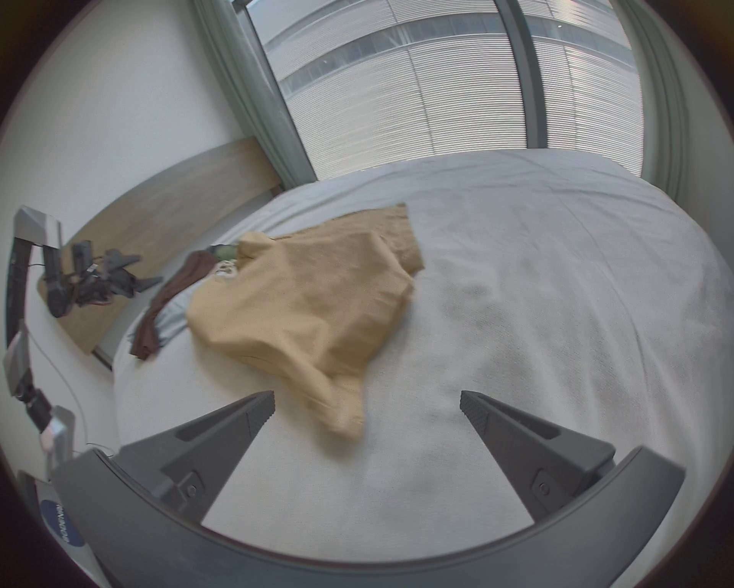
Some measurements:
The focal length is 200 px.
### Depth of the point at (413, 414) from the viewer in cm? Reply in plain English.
Somewhere near 13cm.

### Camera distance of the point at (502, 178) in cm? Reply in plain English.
The camera is 38cm from the point at (502, 178).

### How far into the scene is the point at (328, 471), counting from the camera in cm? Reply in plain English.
It's roughly 11cm from the lens.

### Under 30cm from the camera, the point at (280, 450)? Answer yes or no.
yes

